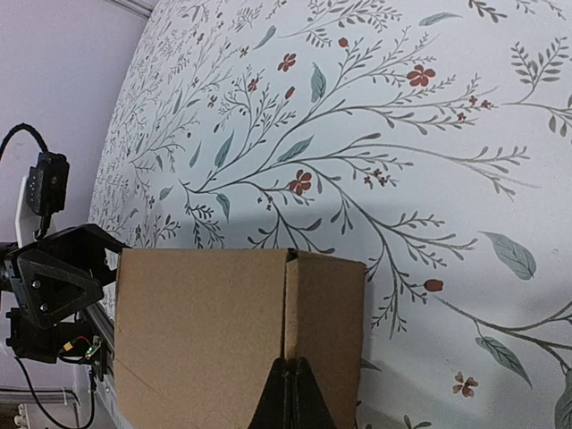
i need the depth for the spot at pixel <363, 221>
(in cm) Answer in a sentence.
Its depth is about 14 cm.
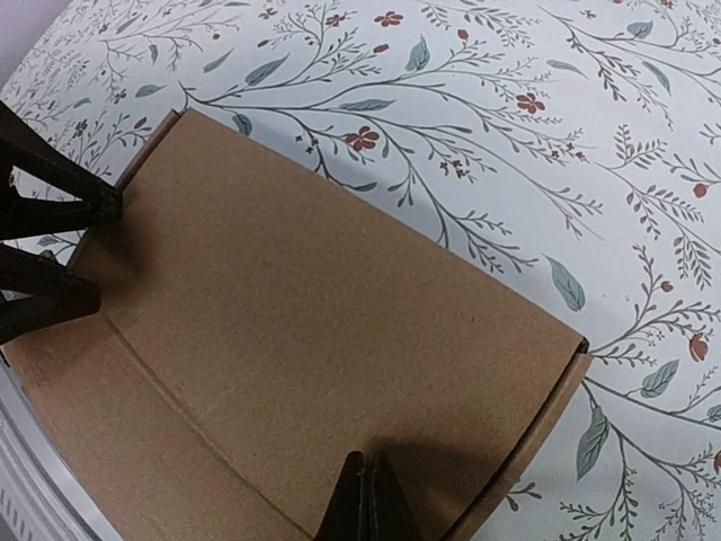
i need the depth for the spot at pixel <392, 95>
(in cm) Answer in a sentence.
Its depth is about 19 cm.
